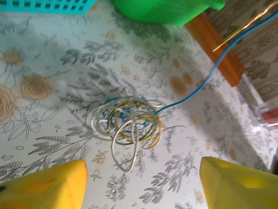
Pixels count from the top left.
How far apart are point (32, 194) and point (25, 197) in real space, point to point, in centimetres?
Approximately 0.2 centimeters.
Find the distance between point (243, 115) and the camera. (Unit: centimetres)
Approximately 40.1 centimeters.
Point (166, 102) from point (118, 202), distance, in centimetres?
Approximately 15.7 centimeters.
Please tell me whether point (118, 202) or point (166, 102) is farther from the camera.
Point (166, 102).
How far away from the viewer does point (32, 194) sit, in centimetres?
Approximately 6.0 centimeters.
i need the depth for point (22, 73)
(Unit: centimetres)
Approximately 16.8 centimeters.
